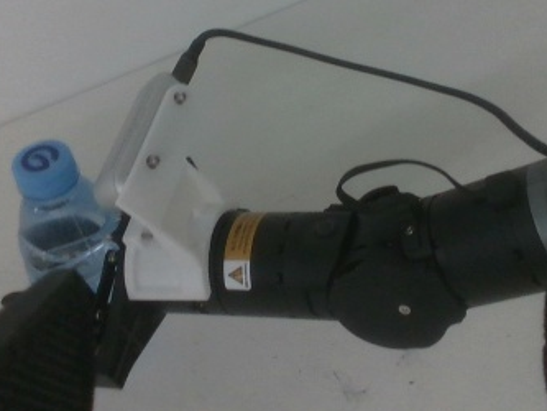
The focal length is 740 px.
the bottle at (58,216) lateral side: left
depth to the bottle at (58,216): 383 millimetres
